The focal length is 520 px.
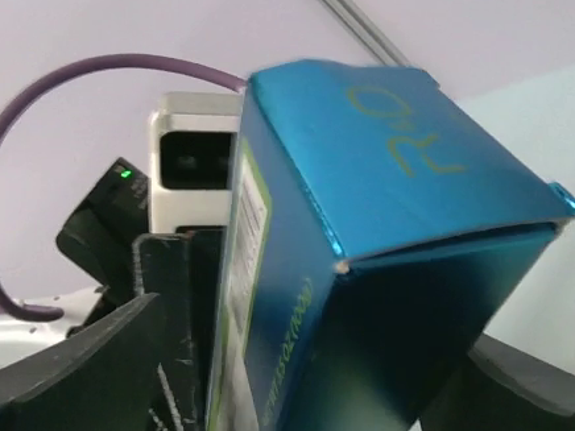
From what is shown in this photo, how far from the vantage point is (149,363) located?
0.129 m

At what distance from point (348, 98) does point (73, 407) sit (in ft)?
0.231

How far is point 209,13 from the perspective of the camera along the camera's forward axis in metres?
0.909

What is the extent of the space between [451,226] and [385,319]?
0.018 metres

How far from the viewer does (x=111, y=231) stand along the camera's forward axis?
0.288m

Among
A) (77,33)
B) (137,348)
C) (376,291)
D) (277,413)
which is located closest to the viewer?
(376,291)

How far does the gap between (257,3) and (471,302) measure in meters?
0.950

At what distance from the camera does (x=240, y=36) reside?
0.923 m

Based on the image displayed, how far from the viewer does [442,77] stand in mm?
914

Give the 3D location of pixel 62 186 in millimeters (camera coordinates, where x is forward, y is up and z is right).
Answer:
(814, 44, -358)

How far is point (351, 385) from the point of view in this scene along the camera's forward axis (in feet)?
0.288

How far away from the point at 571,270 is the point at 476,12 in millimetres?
439

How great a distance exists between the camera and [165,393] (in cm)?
19.1

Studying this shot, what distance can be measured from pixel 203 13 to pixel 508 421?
3.062 feet

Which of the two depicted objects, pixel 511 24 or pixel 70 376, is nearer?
pixel 70 376

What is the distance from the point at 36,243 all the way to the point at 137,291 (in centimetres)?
67.8

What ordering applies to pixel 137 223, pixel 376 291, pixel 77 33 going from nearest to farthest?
pixel 376 291, pixel 137 223, pixel 77 33

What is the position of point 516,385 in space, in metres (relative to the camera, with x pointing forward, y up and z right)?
(0.076, -0.027, 0.036)

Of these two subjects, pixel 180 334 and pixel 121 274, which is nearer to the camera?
pixel 180 334

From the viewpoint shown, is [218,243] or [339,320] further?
[218,243]

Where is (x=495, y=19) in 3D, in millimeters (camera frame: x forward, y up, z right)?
(730, 281, 301)

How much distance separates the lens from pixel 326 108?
8.5 centimetres

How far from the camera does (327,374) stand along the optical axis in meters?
0.083
